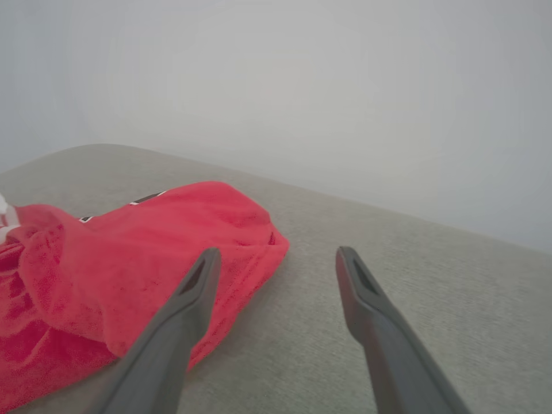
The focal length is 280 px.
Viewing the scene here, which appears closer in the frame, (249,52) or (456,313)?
(456,313)

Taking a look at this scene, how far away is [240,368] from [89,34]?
775 millimetres

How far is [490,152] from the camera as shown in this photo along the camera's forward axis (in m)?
0.405

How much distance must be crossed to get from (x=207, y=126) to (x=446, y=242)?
48.6 cm

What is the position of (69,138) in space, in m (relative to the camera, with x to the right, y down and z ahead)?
(-0.671, -0.223, 0.897)

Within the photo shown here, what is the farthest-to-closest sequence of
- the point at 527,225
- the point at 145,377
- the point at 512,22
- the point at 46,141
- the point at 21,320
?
the point at 46,141, the point at 527,225, the point at 512,22, the point at 21,320, the point at 145,377

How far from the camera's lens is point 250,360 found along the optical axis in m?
0.187

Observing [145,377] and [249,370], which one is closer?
[145,377]

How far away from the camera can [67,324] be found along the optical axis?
0.481 feet

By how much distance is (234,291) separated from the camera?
165mm

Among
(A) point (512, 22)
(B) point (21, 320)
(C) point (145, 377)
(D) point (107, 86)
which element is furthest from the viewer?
(D) point (107, 86)

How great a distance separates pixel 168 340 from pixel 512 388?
0.220 meters

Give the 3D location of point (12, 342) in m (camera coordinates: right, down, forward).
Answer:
(-0.145, 0.075, 0.147)

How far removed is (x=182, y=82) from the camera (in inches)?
22.36

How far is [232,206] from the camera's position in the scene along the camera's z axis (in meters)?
0.236

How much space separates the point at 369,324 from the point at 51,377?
175mm

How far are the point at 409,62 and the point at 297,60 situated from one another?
165mm

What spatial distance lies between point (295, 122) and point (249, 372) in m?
0.416

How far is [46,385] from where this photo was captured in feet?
0.484

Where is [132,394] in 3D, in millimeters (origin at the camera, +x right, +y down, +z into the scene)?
(-29, 38, 56)

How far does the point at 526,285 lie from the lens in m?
0.249

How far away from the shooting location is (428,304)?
0.733 feet

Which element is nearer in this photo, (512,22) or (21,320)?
(21,320)
